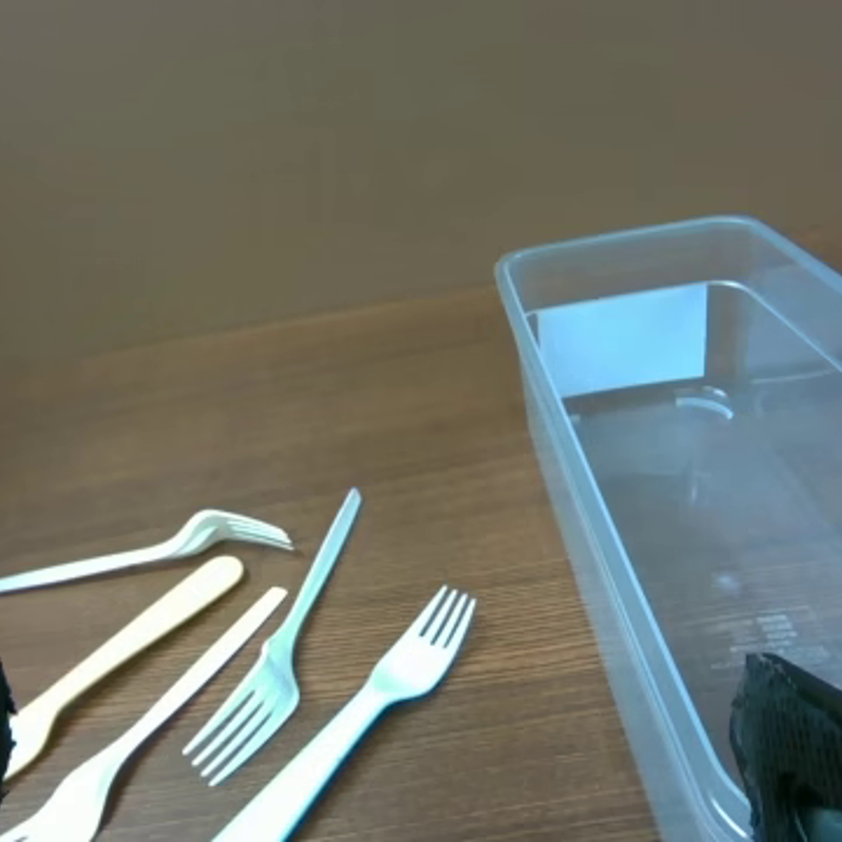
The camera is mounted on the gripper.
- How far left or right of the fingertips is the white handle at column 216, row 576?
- left by 3.0 inches
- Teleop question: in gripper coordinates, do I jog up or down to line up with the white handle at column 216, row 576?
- down
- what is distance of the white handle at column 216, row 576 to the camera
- 14.5 inches
